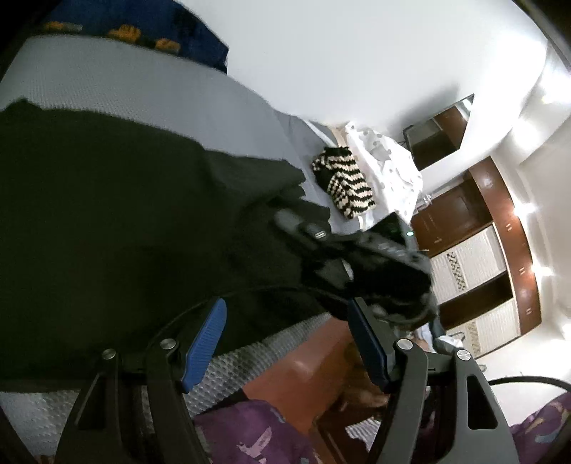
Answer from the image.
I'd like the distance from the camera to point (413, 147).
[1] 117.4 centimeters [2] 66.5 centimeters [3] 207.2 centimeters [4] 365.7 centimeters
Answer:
[1] 117.4 centimeters
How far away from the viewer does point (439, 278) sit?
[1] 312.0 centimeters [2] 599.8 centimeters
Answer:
[1] 312.0 centimeters
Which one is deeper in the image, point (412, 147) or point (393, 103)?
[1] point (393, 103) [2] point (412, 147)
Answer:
[2] point (412, 147)
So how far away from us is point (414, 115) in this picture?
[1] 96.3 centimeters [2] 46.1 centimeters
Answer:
[1] 96.3 centimeters
